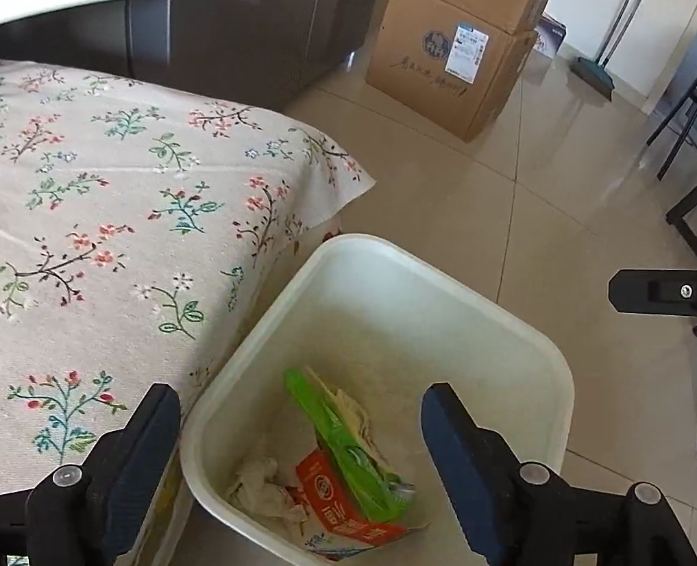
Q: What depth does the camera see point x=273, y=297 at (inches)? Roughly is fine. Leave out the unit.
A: 10
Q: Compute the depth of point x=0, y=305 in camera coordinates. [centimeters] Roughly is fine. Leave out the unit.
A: 16
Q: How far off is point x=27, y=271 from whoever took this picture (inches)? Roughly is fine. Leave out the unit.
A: 7
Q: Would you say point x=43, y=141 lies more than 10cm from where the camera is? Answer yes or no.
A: Yes.
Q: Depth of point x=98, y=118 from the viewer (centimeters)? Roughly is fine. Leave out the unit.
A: 26
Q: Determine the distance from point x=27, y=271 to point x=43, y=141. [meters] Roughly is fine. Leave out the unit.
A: 0.13
